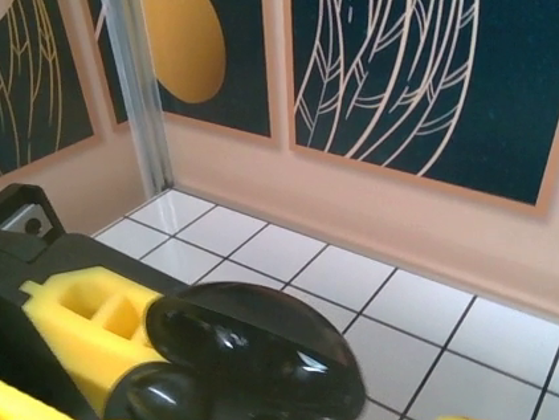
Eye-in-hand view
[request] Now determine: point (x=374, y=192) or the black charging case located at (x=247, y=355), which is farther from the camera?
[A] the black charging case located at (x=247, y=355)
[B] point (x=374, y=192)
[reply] [B]
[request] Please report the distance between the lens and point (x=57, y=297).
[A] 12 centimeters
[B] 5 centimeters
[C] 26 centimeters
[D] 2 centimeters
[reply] [A]
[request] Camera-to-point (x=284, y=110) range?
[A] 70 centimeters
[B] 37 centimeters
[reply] [A]
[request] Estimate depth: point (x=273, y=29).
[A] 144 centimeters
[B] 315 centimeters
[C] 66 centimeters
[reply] [C]
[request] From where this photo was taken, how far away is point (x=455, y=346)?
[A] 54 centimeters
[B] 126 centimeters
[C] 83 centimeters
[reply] [A]
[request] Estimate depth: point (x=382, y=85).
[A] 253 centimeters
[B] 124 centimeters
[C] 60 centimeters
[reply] [C]
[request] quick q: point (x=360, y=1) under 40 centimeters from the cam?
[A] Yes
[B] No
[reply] [B]
